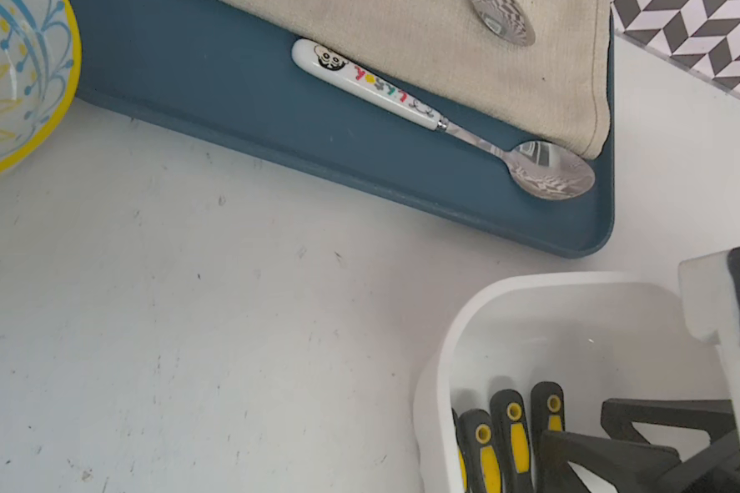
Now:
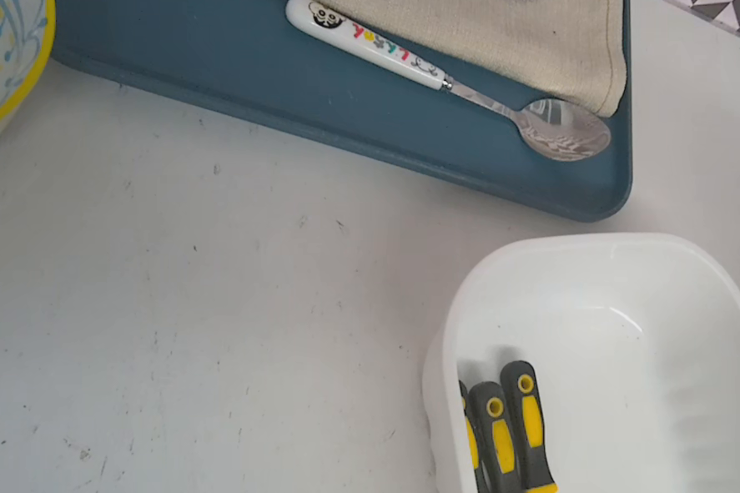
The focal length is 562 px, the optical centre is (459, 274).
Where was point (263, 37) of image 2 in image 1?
[269, 77]
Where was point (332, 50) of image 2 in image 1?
[335, 90]
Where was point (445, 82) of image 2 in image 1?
[441, 123]
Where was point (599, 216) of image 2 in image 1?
[583, 252]
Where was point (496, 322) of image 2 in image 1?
[486, 353]
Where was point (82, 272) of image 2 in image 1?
[91, 298]
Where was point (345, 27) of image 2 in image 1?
[348, 69]
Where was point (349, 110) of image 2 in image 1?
[349, 147]
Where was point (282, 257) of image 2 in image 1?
[282, 287]
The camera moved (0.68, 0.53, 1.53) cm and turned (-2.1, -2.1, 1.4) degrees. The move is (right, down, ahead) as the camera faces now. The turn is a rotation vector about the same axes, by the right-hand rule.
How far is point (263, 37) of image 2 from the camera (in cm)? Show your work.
In image 1: (269, 77)
Lens distortion: small, but non-square pixels can throw off triangulation
Depth by eye ≈ 29.6 cm
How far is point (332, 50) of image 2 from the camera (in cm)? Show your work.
In image 1: (335, 90)
Lens distortion: small, but non-square pixels can throw off triangulation
Depth by eye ≈ 31.0 cm
